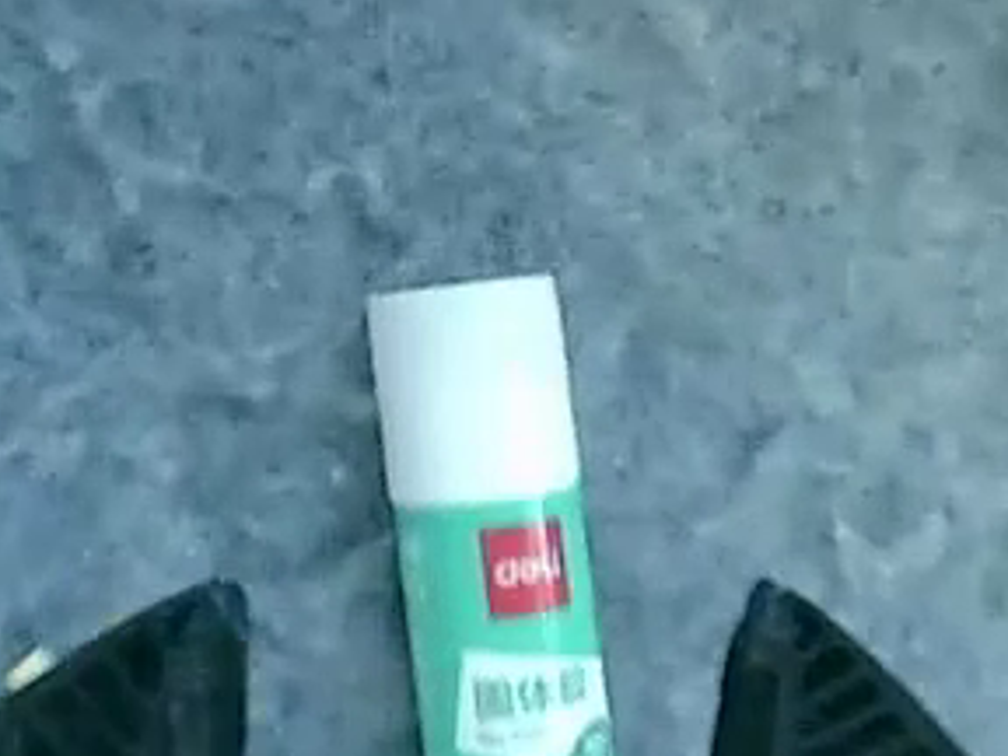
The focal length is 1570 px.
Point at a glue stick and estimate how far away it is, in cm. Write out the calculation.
Pixel: (505, 684)
Endpoints: (418, 707), (602, 684)
Size in the image = √((602 - 418)² + (707 - 684)²) = 185 px
True size ≈ 1.9 cm
Depth = focal length · true size / size in the image = 1570 · 1.9 / 185 = 16.1 cm
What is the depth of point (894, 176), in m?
0.174
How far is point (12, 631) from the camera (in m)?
0.174
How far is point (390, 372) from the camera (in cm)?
16.2
